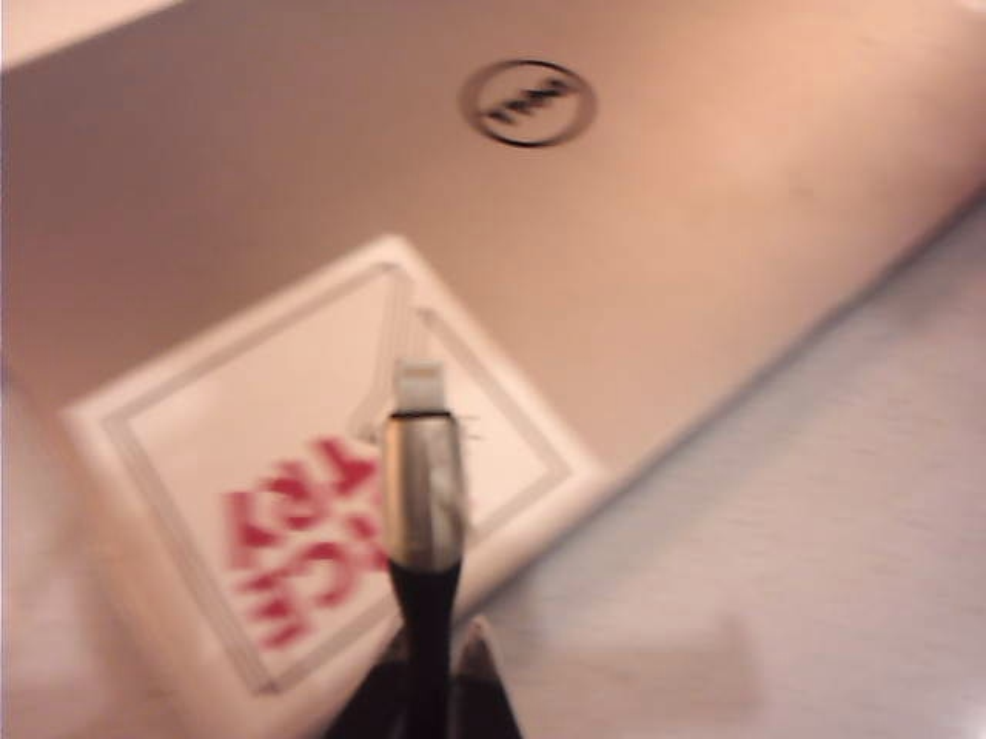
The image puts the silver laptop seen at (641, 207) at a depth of 0.21 m.
